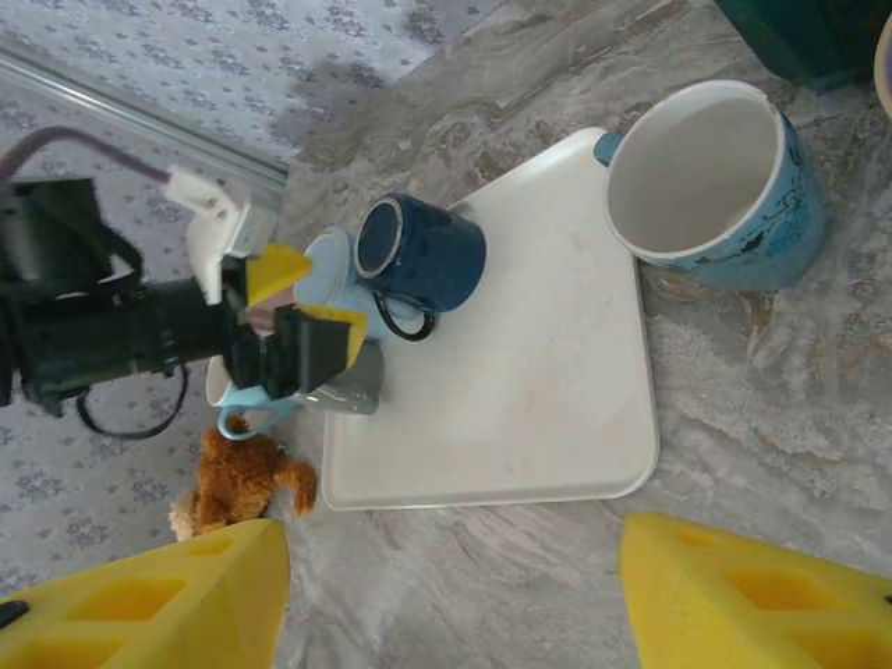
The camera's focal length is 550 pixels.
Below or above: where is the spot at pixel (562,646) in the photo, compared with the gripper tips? In the photo, the spot at pixel (562,646) is below the gripper tips.
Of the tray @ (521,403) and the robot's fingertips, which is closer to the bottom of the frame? The robot's fingertips are nearer the bottom of the frame than the tray @ (521,403).
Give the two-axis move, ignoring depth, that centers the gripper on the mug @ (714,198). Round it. You'd go 15 cm right and 1 cm up.
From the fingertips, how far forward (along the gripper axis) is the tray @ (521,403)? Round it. Approximately 28 cm.
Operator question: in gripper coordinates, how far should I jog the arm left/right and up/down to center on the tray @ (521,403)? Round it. Move 6 cm right and 15 cm down.
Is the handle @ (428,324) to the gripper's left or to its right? Left, I think.
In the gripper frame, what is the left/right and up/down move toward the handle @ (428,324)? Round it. You'd move 2 cm left and 13 cm down.
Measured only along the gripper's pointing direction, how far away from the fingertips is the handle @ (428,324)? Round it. 39 cm along the approach axis.
